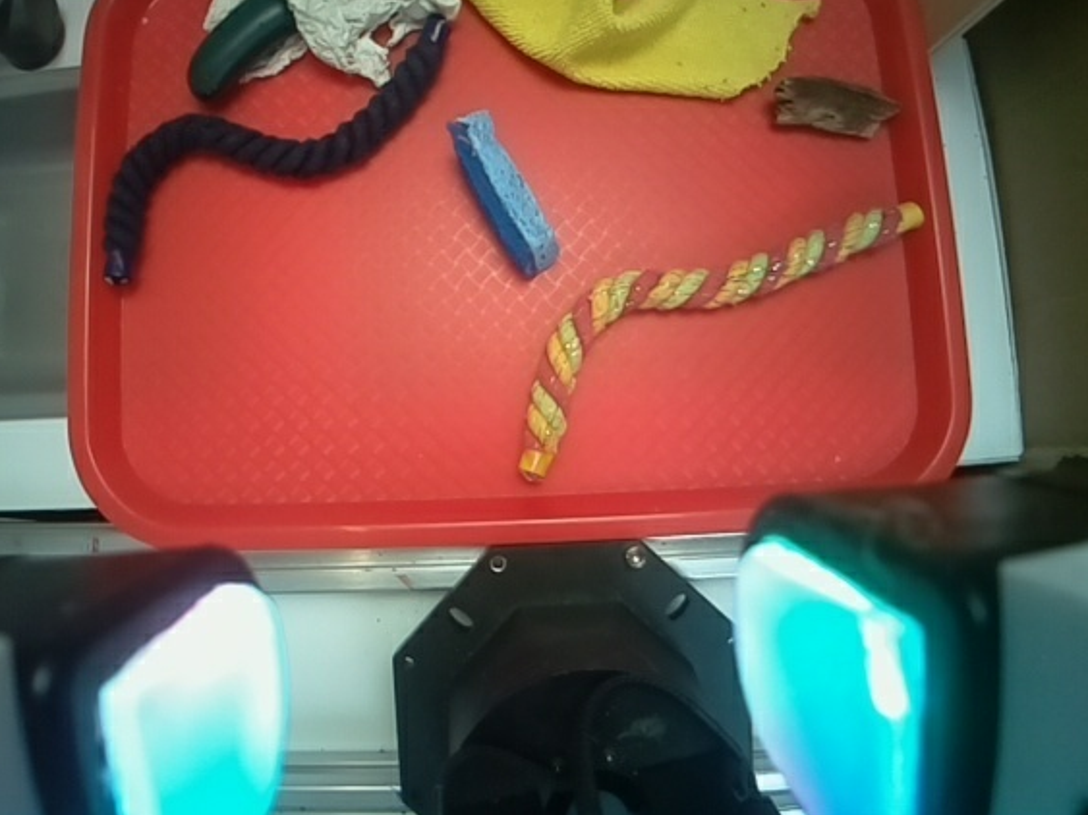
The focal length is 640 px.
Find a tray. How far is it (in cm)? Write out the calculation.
Pixel: (317, 435)
Edges: (73, 249), (947, 204)
Span in the image = sqrt((947 - 73)**2 + (249 - 204)**2) = 875 px
Real span ~ 41.3 cm
Distance from the camera = focal length * real span / span in the image = 640 * 41.3 / 875 = 30.2 cm
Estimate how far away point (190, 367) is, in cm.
29.5
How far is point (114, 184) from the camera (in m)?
0.288
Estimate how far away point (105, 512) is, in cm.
27.7
